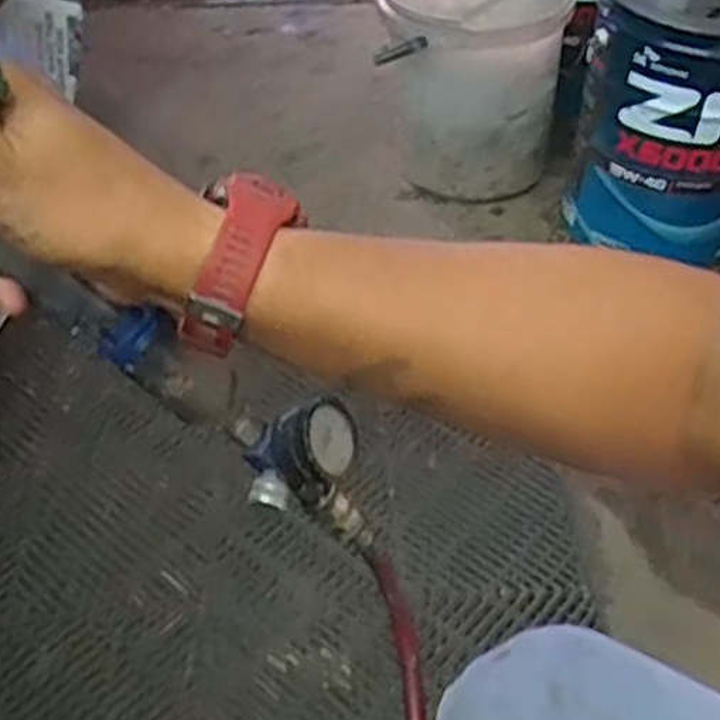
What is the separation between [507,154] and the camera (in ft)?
5.101

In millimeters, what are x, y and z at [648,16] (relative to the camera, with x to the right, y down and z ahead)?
(366, -436, 1211)

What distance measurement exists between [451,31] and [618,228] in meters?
0.382

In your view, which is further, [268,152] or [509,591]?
[268,152]

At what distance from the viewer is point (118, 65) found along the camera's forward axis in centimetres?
191.1

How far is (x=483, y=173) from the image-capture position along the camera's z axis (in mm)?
1561

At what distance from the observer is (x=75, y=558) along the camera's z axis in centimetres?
104.3

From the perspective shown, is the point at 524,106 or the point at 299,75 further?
the point at 299,75

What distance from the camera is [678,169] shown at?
1.313 m

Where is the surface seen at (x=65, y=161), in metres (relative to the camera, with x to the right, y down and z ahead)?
(-0.108, -0.073, 0.357)

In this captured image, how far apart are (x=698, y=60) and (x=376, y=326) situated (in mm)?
1003

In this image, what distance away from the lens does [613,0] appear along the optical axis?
4.130 feet

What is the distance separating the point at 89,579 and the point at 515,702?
26.23 inches

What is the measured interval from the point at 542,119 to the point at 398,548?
0.821 meters

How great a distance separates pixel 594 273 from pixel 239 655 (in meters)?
0.703

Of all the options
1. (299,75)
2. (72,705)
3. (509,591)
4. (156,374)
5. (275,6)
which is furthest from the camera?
(275,6)

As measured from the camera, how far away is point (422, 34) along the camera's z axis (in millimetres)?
1389

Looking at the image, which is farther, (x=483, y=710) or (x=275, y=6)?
(x=275, y=6)

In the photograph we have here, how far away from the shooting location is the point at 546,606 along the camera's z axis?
3.368 ft

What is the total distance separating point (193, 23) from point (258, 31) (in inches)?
6.21

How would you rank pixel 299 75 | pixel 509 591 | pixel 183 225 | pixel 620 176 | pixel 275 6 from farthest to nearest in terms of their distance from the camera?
1. pixel 275 6
2. pixel 299 75
3. pixel 620 176
4. pixel 509 591
5. pixel 183 225

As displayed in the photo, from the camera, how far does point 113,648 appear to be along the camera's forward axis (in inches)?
38.17

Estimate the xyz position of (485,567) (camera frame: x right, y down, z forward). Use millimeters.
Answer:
(138, 227, 1054)
